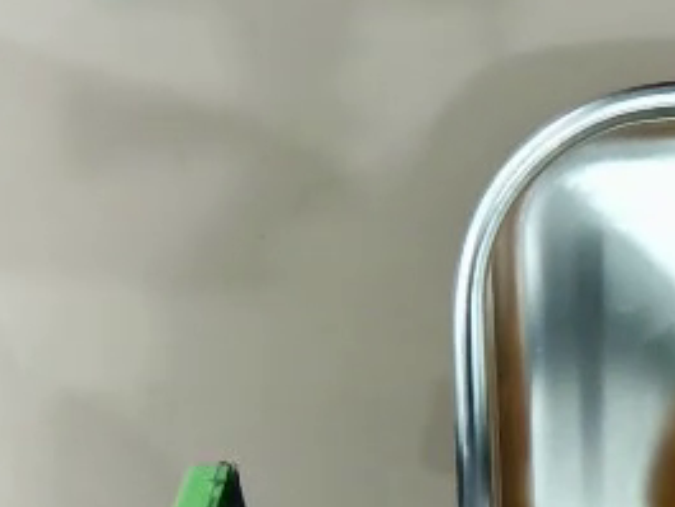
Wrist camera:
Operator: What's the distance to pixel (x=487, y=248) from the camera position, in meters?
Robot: 0.163 m
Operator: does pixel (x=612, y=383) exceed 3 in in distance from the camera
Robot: Yes
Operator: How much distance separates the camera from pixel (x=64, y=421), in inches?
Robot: 7.6 in
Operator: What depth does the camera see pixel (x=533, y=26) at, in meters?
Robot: 0.160 m
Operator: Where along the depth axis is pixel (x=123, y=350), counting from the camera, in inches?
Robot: 7.4 in
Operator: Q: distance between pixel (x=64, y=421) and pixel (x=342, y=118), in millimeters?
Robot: 89 mm
